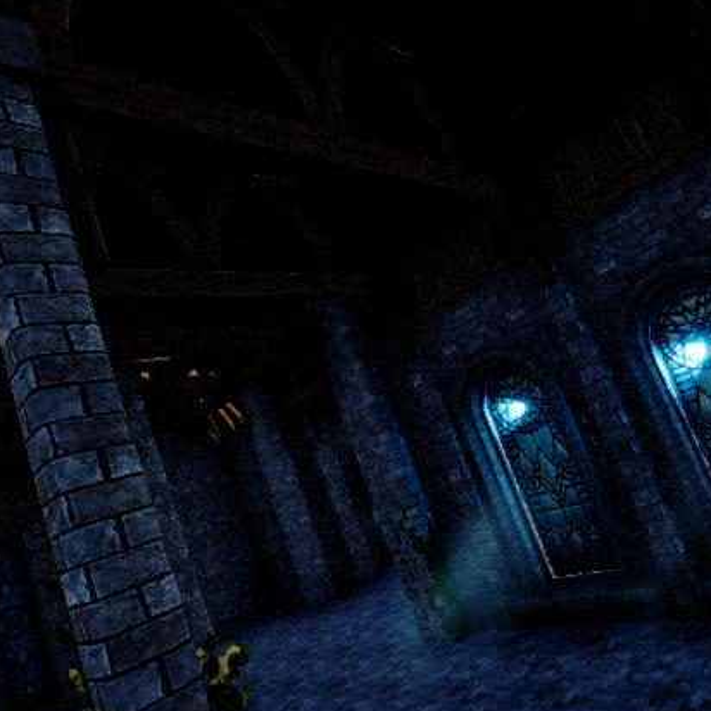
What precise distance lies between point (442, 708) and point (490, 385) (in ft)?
17.4

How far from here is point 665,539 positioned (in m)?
7.87

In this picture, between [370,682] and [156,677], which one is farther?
[370,682]

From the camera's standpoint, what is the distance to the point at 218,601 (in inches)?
740

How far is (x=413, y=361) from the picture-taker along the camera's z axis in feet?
35.3

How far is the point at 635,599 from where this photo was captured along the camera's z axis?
25.9 feet

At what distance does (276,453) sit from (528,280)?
1226 cm

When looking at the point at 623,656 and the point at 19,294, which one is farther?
the point at 623,656

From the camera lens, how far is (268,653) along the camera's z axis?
14175 mm

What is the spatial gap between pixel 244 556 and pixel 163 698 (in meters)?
18.6

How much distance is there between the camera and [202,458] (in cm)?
2071

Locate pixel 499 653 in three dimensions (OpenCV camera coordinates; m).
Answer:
(2.38, 4.97, 8.85)

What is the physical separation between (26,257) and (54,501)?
4.74 feet

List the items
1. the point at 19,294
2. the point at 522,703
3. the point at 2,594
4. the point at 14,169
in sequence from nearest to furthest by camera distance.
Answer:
1. the point at 19,294
2. the point at 14,169
3. the point at 522,703
4. the point at 2,594

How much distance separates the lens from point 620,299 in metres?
8.18

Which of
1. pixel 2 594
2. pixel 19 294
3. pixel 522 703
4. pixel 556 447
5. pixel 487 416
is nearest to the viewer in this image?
pixel 19 294

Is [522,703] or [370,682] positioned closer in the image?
[522,703]

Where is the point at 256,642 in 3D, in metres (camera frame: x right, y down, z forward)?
(-2.99, 8.68, 15.91)

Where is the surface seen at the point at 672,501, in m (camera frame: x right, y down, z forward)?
(4.52, 2.12, 7.84)

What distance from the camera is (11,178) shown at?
342 centimetres

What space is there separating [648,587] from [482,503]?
297 cm

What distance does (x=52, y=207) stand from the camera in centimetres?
353

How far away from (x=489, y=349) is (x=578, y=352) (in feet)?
5.17
